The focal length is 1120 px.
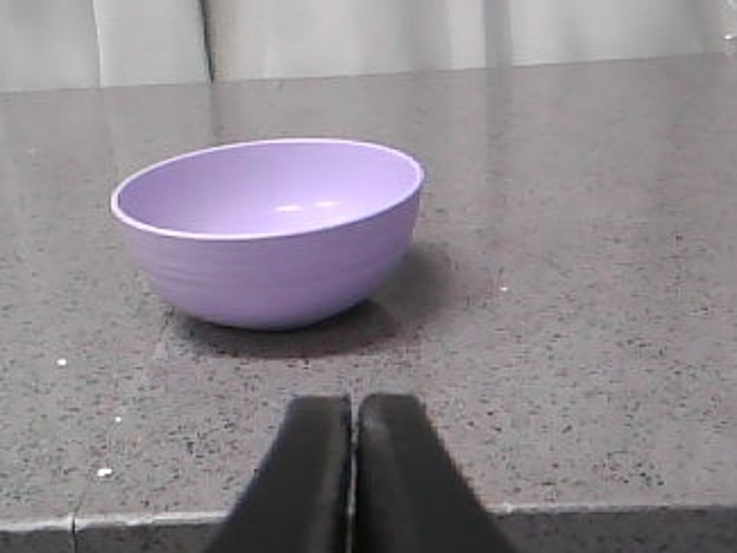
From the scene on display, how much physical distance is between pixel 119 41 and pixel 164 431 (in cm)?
60.6

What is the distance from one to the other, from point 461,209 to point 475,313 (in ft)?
0.430

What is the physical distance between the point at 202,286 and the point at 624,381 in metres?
0.162

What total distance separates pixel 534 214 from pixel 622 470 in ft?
0.797

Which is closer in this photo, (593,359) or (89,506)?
(89,506)

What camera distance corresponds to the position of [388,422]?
0.111 metres

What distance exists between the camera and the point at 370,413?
11.4cm

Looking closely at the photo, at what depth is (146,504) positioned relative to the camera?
0.362m

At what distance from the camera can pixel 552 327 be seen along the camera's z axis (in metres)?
0.462

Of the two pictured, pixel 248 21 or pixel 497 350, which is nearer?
pixel 497 350

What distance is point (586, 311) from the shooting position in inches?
18.67

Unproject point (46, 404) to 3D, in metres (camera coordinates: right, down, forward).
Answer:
(-0.121, 0.048, 0.427)

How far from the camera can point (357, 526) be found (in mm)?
102

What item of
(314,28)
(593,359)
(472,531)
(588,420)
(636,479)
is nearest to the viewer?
(472,531)

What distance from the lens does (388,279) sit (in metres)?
0.516

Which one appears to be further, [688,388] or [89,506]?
[688,388]

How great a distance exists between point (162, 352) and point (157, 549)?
0.390ft

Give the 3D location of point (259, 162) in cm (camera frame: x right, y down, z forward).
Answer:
(-5.2, -5.4, 53.1)

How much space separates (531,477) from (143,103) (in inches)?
23.75

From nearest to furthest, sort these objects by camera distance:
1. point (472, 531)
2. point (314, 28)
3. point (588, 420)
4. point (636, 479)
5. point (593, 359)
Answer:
point (472, 531), point (636, 479), point (588, 420), point (593, 359), point (314, 28)

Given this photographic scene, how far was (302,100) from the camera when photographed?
86.0 cm

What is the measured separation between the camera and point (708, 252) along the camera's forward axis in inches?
20.73

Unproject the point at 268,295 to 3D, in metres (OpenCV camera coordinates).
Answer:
(-0.038, 0.007, 0.431)
